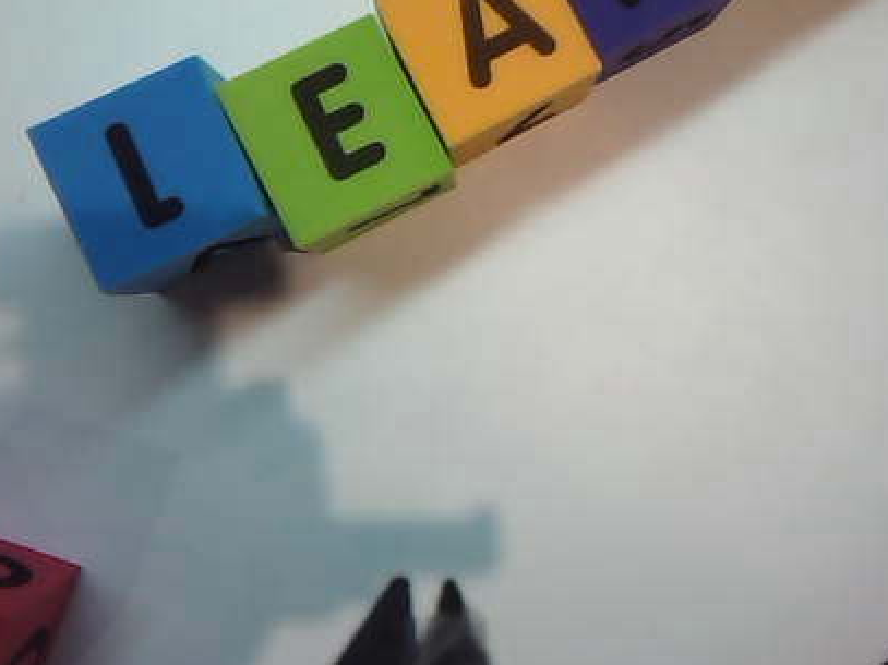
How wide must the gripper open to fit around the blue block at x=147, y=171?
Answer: 49 mm.
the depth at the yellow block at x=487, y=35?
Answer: 279 mm.
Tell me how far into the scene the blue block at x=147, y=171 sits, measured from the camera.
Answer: 270 mm.
